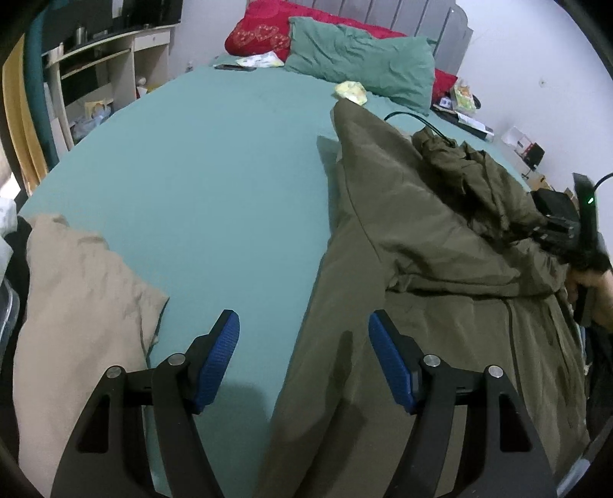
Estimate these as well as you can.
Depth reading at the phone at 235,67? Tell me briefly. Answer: Around 64.9 centimetres.
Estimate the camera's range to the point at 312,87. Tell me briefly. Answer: Roughly 58.1 centimetres from the viewpoint.
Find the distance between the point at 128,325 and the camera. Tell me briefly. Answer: The point at 128,325 sits about 11.3 centimetres away.
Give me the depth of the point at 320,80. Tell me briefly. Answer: Maybe 68.4 centimetres.
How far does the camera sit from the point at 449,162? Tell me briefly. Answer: The point at 449,162 sits about 23.3 centimetres away.
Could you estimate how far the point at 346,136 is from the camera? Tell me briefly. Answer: That's 25.2 centimetres.
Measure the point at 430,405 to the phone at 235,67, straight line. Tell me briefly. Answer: About 97.2 centimetres.
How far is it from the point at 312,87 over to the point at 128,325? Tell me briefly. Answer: 71.9 centimetres or so.
